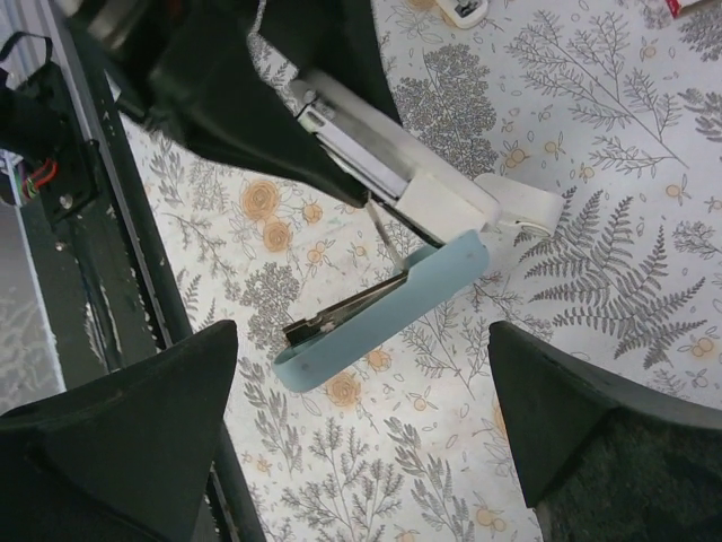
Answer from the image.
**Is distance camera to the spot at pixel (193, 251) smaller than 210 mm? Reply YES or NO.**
NO

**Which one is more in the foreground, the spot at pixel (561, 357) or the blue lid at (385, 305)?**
spot at pixel (561, 357)

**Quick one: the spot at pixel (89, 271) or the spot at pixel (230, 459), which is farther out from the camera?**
spot at pixel (89, 271)

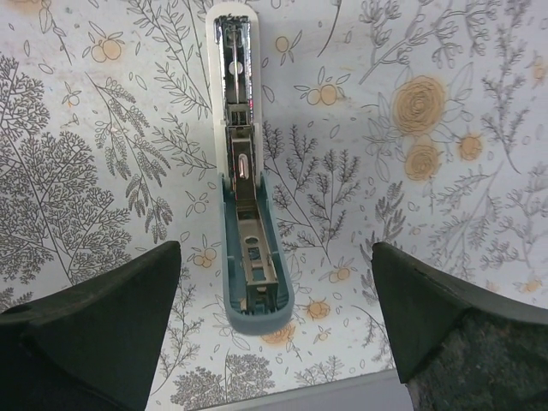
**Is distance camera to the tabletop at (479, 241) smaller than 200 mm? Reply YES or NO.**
NO

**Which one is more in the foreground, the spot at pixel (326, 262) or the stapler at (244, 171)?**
stapler at (244, 171)

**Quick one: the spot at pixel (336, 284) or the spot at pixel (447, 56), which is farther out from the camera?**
spot at pixel (336, 284)

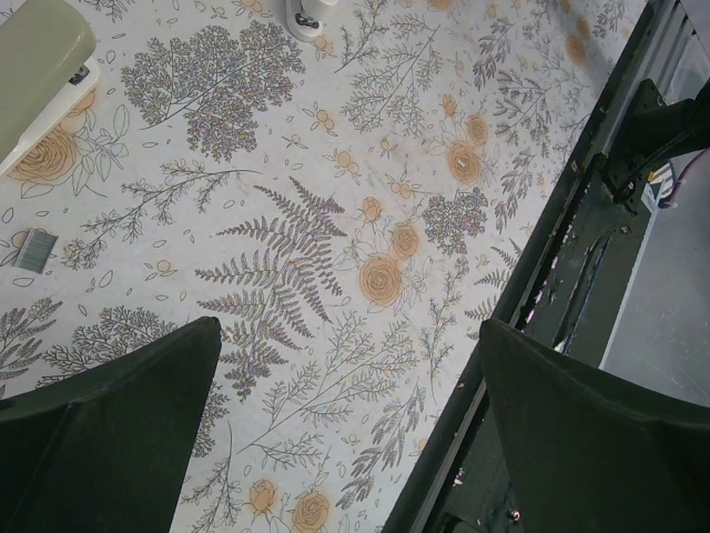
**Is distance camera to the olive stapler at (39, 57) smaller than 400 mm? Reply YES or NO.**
YES

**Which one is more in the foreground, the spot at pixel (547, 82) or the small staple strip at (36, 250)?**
small staple strip at (36, 250)

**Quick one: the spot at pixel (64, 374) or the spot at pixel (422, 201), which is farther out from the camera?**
spot at pixel (422, 201)

